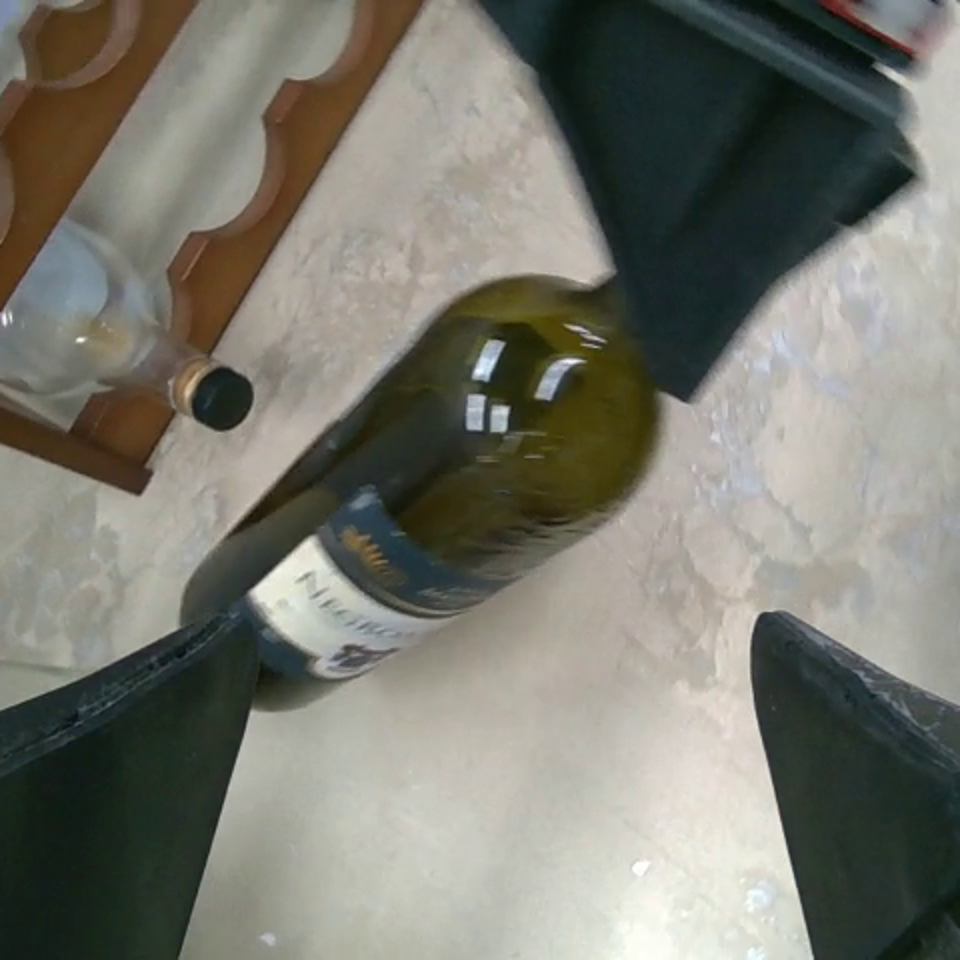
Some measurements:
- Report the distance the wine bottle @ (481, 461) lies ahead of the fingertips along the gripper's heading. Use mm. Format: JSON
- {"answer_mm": 68}
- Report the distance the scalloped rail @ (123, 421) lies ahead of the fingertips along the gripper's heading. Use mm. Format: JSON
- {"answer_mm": 234}
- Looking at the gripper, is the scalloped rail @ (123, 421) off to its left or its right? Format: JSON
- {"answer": "left"}
